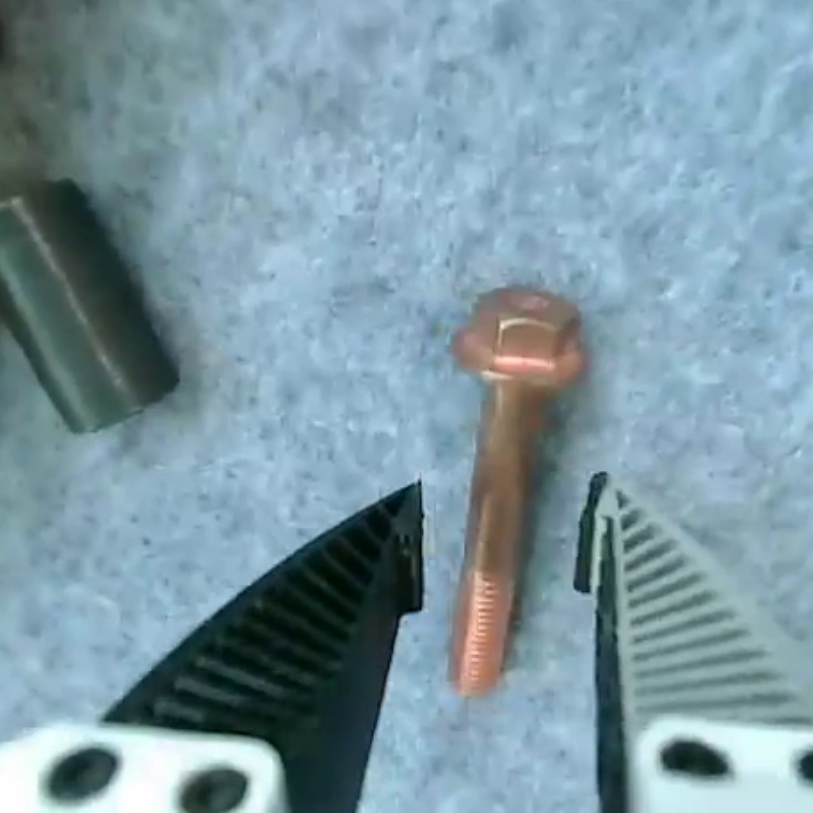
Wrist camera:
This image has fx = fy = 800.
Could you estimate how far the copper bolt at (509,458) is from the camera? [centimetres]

approximately 12.5 cm

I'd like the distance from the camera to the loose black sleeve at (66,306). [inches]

approximately 4.4 in

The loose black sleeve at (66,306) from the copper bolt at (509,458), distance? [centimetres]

approximately 6.8 cm

